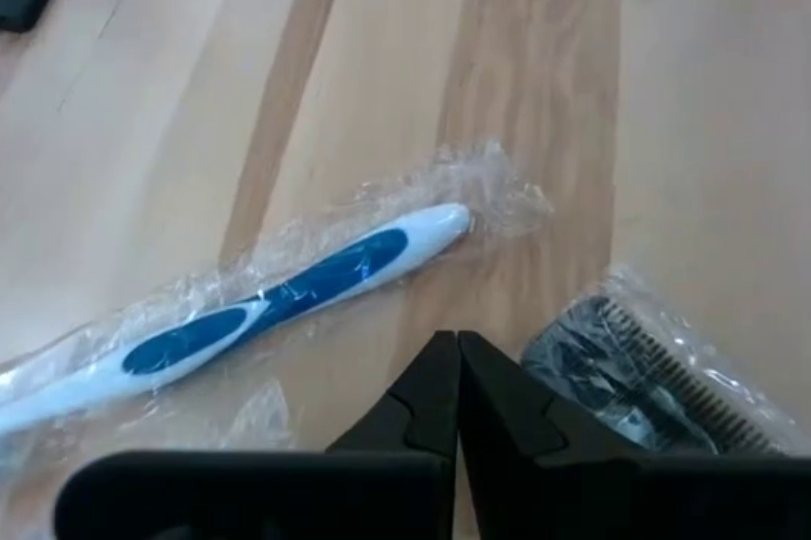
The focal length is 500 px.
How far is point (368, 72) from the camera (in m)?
0.14
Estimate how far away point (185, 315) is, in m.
0.12
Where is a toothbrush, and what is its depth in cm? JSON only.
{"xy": [159, 358], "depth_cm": 11.2}
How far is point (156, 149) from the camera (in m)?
0.15
